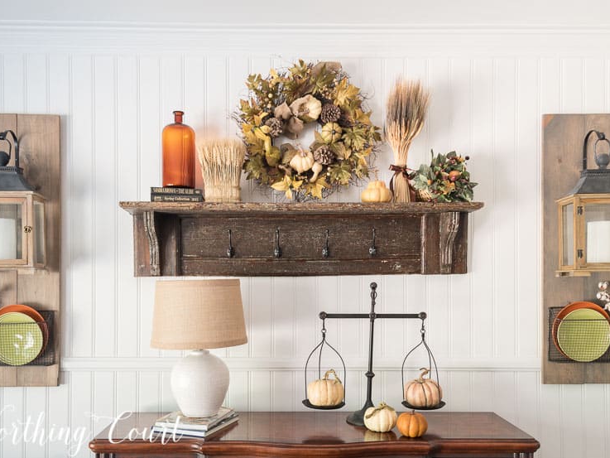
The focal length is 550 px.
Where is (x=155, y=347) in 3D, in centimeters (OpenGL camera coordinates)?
(-56, -45, -207)

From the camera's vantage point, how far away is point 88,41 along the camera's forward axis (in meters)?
2.47

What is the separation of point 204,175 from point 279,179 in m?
0.32

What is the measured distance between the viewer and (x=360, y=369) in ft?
8.06

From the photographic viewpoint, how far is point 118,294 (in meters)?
2.45

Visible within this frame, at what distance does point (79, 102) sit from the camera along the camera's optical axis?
8.11 ft

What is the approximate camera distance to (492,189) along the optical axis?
249 centimetres

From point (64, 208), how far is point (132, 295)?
1.62 feet

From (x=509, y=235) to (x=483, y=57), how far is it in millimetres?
816

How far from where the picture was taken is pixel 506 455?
80.1 inches

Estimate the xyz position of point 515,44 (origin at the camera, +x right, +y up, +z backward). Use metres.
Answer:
(0.95, 0.84, -2.50)

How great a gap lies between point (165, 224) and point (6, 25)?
113 centimetres

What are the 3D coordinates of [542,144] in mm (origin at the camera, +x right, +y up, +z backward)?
(1070, 380, -2485)

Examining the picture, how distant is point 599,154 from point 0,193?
2463 mm

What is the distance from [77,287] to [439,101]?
183cm

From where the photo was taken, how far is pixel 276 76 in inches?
94.5

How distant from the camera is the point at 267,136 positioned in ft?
7.76

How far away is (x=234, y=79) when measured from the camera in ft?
8.15
